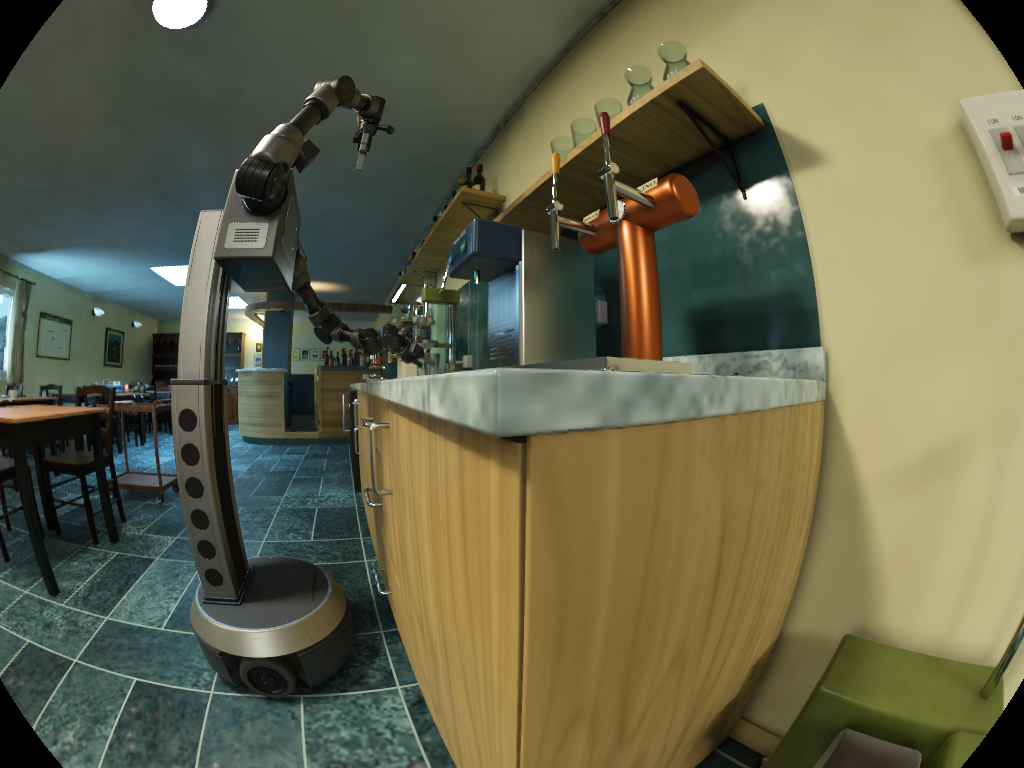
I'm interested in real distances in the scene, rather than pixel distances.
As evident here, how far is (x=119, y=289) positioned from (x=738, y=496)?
732.9cm

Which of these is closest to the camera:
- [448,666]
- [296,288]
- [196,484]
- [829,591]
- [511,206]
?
[448,666]

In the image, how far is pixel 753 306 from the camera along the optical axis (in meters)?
0.60

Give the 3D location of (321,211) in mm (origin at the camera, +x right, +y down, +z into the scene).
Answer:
(-1681, -1522, 2577)

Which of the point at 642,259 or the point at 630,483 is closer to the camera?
the point at 630,483

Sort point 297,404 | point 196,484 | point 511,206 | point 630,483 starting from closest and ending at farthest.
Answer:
point 630,483, point 196,484, point 511,206, point 297,404

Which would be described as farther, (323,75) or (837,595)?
(323,75)

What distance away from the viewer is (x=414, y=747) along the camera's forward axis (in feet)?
1.71

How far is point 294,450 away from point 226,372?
444.4 cm

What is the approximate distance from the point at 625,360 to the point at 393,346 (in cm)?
107.0

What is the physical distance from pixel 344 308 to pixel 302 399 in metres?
3.67

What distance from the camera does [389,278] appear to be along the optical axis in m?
4.75

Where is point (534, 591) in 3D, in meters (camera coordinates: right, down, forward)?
(0.013, 0.123, 0.186)

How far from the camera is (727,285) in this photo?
651 millimetres

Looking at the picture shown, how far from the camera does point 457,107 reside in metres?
1.53

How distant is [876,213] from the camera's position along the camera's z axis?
1.080ft

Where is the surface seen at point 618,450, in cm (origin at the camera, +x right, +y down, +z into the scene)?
(6.7, 4.2, 21.4)

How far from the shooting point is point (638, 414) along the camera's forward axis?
0.719 feet

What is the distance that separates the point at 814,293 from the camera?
0.47m

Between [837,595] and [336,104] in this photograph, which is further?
[336,104]

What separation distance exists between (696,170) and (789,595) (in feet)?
3.15

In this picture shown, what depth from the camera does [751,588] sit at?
0.34 metres

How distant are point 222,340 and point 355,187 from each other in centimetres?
206.7
